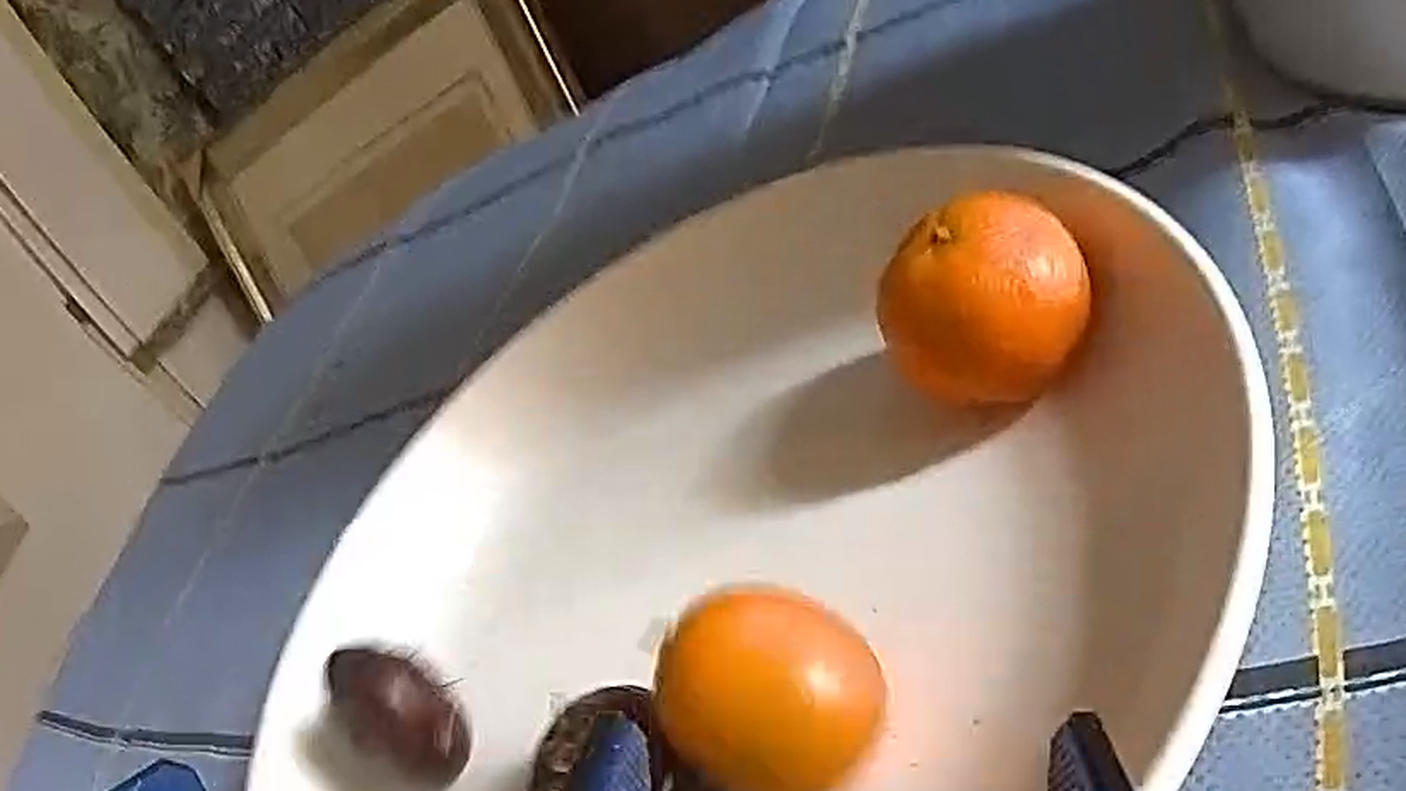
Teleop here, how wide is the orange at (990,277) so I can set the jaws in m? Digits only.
0.044
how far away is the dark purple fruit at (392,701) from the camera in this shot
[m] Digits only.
0.222
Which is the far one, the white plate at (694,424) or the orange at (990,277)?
white plate
